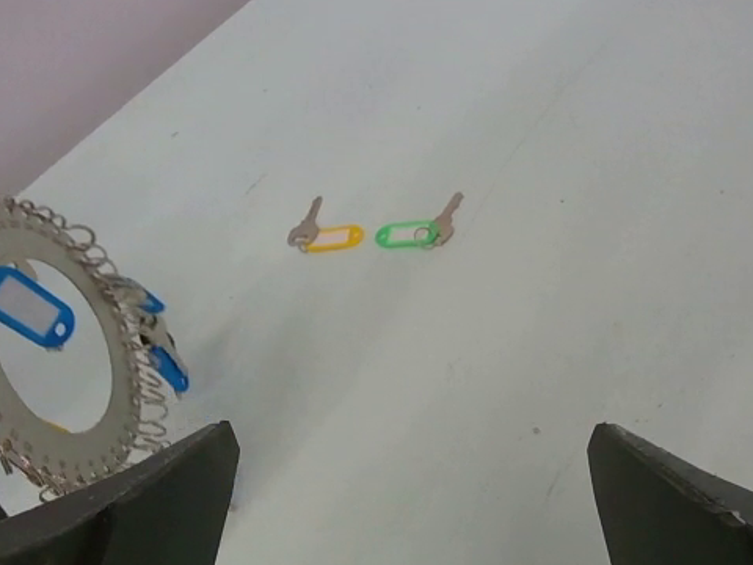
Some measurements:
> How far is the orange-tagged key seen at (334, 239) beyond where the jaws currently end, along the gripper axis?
around 30.0cm
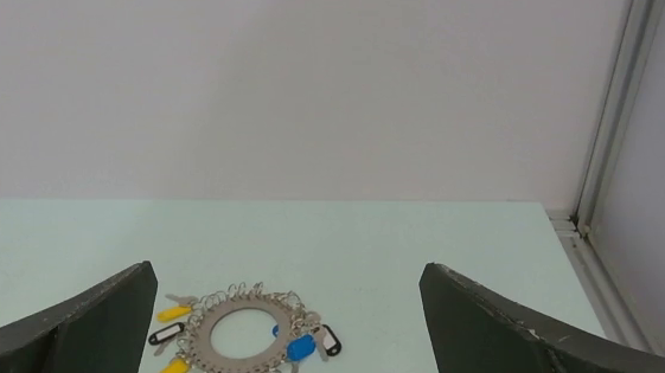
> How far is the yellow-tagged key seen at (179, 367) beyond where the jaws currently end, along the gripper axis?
around 12.4cm
